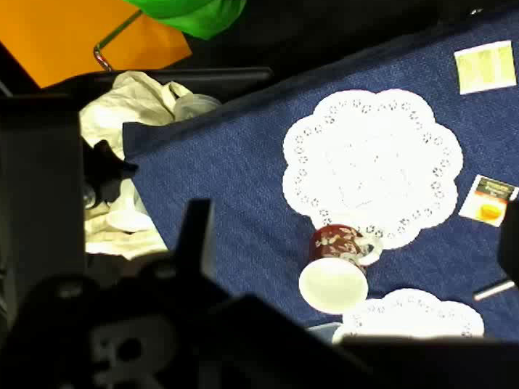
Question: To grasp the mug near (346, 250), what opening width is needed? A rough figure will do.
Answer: 79mm

